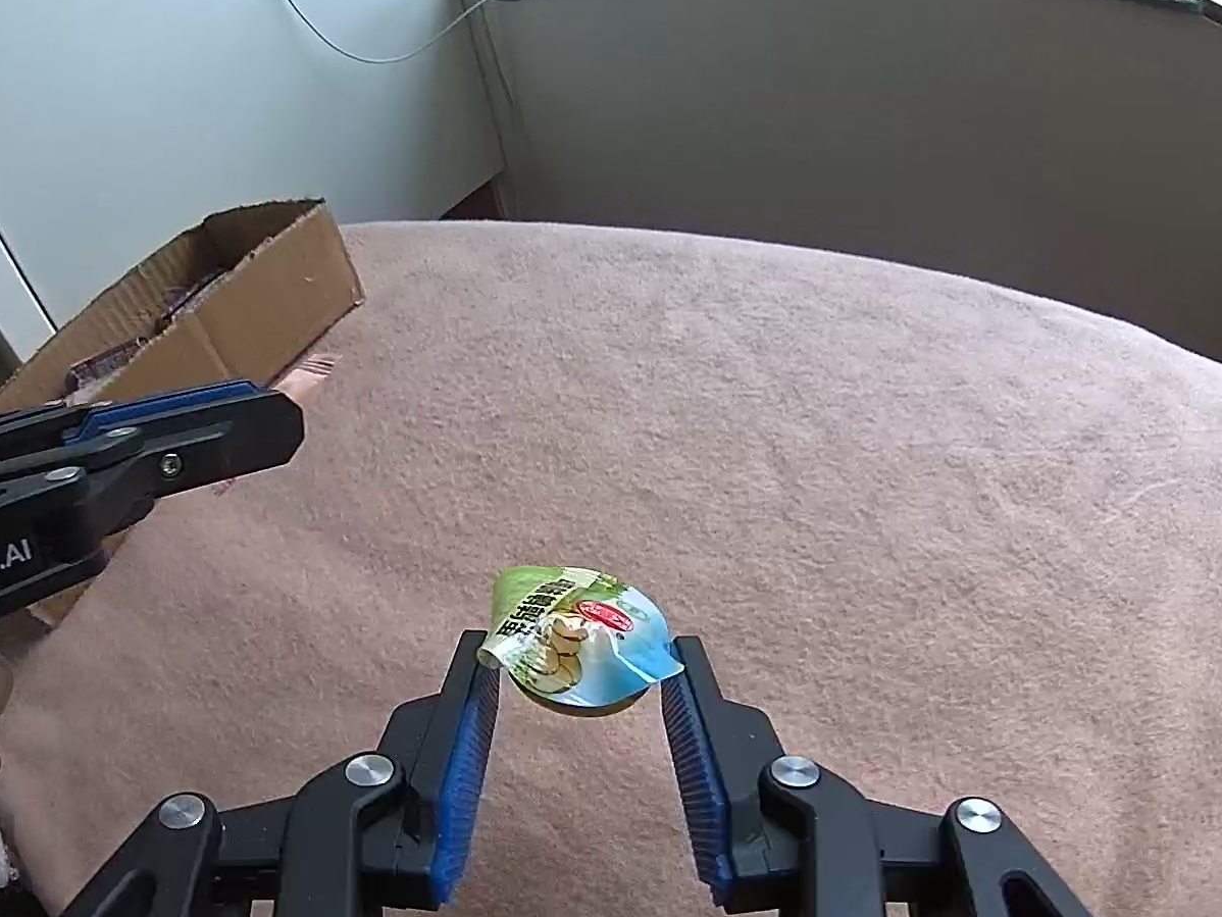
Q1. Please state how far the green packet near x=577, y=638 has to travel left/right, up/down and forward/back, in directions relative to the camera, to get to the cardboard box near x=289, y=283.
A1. Left 0.141 m, up 0.128 m and forward 0.172 m.

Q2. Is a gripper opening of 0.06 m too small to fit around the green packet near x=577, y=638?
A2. No.

